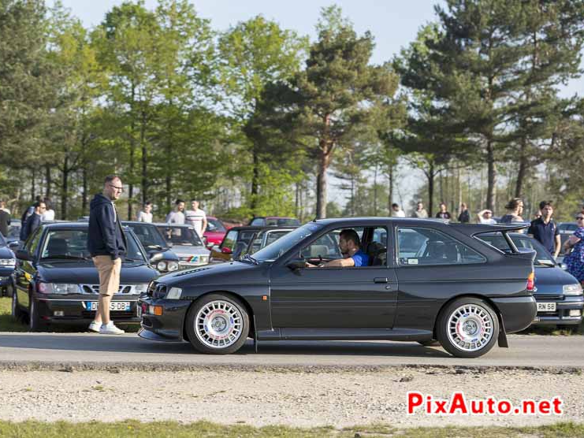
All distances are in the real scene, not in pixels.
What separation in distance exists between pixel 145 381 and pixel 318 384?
1638 mm

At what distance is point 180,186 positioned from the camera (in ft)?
187

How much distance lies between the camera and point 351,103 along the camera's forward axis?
50.5m

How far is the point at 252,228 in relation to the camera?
19859 millimetres

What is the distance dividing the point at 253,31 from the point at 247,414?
51536mm

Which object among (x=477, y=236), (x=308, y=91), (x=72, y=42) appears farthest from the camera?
(x=72, y=42)

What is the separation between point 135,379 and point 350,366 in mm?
2240

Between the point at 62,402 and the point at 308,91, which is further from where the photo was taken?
the point at 308,91

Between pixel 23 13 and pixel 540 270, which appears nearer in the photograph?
pixel 540 270

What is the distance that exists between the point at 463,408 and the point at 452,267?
282cm

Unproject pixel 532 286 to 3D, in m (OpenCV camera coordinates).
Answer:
(2.71, 0.76, 10.45)

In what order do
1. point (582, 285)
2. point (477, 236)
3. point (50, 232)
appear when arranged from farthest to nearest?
1. point (582, 285)
2. point (50, 232)
3. point (477, 236)

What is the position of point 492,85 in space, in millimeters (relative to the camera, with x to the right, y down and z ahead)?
(10761, -7153, 49692)

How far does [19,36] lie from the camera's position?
162 feet

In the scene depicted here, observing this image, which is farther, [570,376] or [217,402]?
[570,376]

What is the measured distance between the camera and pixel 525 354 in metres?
10.9

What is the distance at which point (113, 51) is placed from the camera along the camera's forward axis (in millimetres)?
56245

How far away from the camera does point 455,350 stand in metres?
10.3

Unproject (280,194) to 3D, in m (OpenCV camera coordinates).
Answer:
(-0.71, -1.55, 59.66)

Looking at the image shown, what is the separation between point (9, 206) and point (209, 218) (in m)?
35.1

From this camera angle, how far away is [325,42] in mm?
51126

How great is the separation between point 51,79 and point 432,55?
20715 millimetres

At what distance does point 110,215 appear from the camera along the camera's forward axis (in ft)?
37.3
